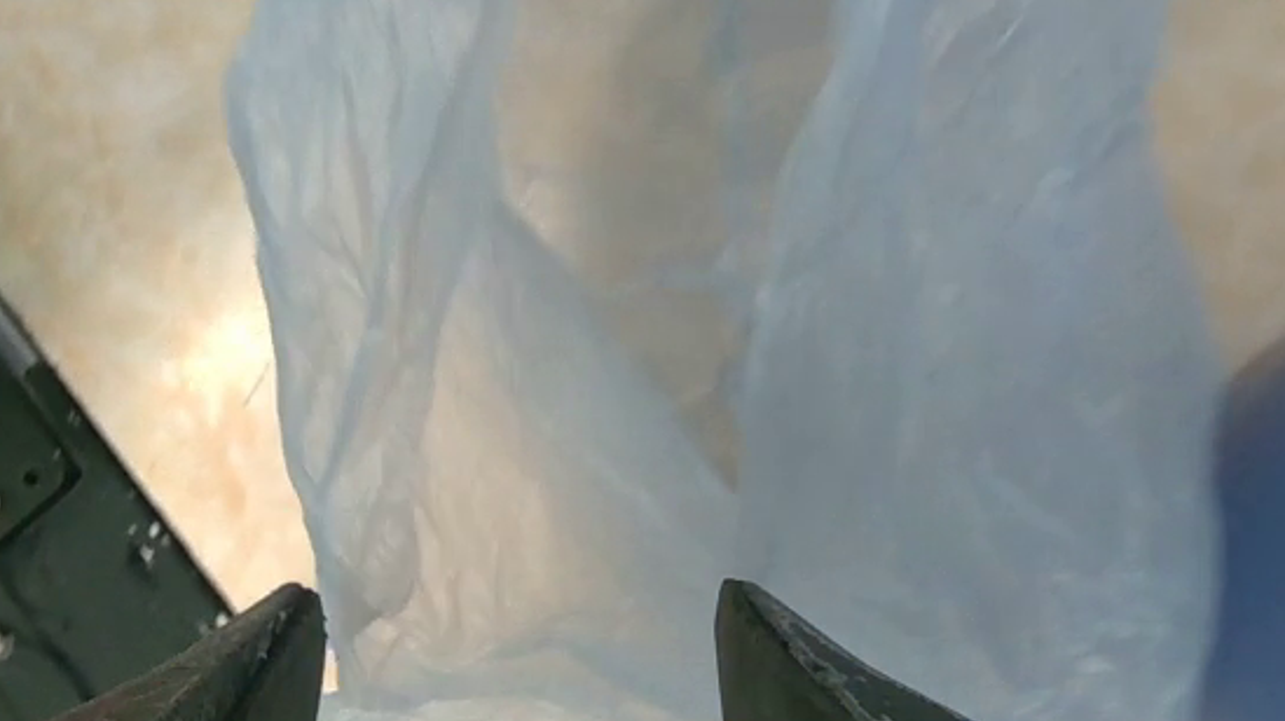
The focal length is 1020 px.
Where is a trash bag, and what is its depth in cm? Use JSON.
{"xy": [729, 282], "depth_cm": 35.5}
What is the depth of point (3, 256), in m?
0.396
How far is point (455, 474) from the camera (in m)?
0.365
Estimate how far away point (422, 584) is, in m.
0.361
